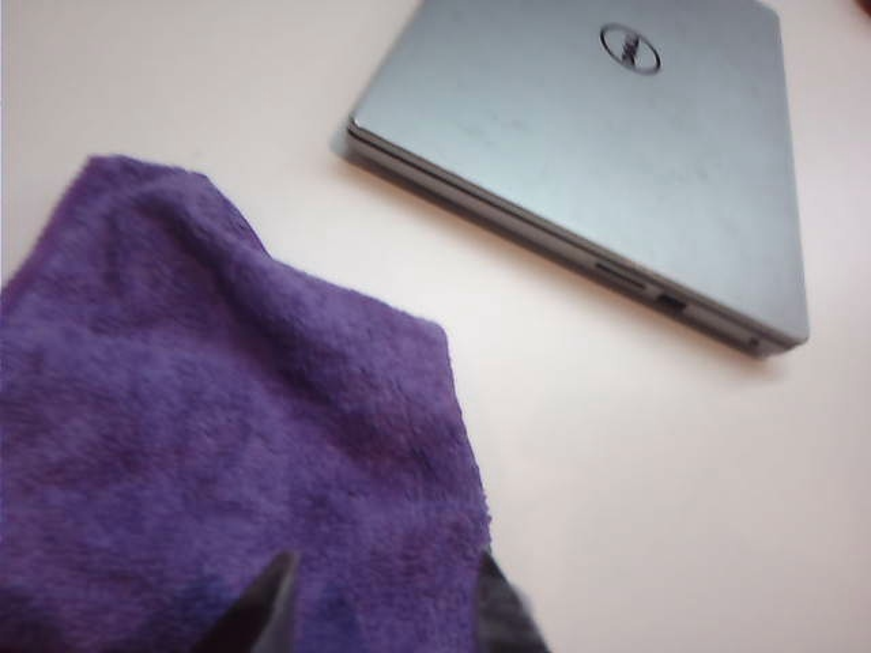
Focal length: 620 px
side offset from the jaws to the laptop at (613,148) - right by 3 inches
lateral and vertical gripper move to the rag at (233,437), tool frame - left by 2 inches, down by 1 inch
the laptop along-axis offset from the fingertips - 10 inches
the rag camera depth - 6 inches
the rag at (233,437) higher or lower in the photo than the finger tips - higher
